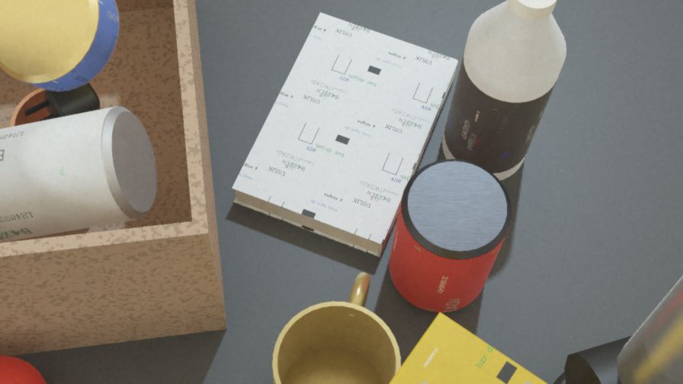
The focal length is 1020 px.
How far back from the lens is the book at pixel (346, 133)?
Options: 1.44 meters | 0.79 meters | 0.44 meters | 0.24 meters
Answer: 0.79 meters
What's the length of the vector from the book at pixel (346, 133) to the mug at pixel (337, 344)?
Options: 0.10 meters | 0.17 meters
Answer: 0.17 meters
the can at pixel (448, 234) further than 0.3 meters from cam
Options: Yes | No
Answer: Yes
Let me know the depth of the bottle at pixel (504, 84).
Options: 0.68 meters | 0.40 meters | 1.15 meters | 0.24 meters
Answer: 0.68 meters
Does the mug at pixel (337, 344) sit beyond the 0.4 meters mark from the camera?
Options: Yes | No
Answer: Yes
